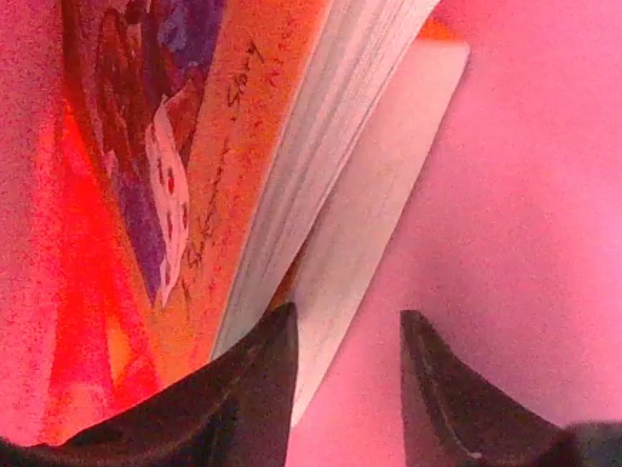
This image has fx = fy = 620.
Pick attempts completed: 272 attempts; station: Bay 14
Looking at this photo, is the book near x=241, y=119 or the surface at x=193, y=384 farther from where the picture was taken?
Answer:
the book near x=241, y=119
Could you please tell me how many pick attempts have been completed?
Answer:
272 attempts
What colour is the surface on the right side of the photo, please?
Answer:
Pink
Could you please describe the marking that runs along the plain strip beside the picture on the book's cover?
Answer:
It has dark, handwritten-style lettering running along it.
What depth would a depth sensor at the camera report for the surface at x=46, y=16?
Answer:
about 21.8 centimeters
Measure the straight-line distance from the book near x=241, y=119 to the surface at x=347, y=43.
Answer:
about 2.7 centimeters
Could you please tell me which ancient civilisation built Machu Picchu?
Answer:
The Inca
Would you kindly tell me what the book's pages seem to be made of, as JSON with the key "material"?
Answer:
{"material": "paper"}
